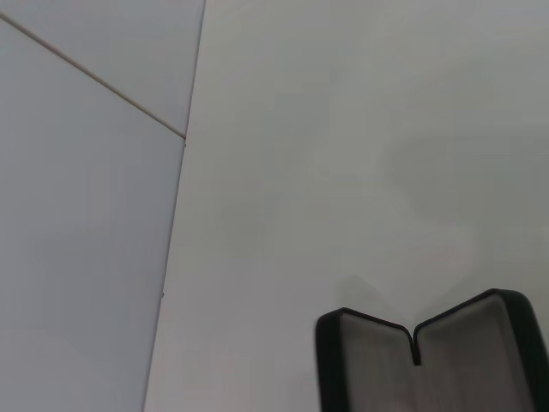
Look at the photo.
Operator: Depth of the spot at (14,278) from the viewer, in cm?
Robot: about 31.0 cm
Operator: Quick one: depth of the spot at (21,45), in cm?
Robot: about 34.0 cm
Operator: Depth of the spot at (99,252) from the viewer, in cm?
Robot: about 36.2 cm
